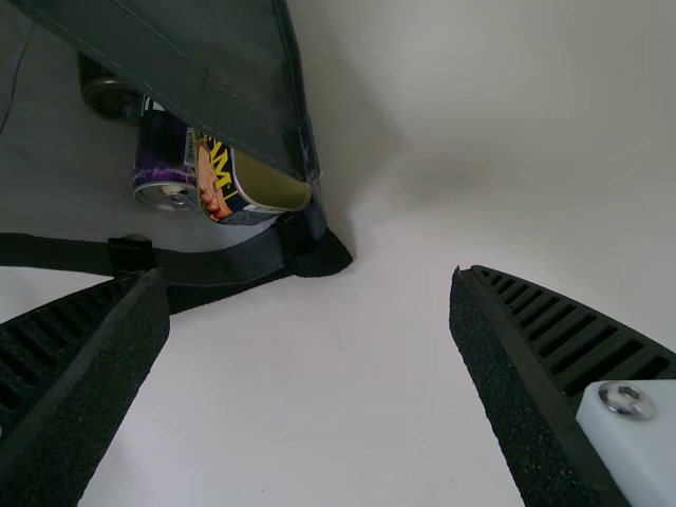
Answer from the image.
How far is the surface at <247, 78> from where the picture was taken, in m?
0.195 m
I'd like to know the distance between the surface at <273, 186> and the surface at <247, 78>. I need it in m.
0.064 m
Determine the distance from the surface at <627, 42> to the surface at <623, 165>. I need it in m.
0.069 m
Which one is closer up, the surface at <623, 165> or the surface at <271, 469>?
the surface at <623, 165>
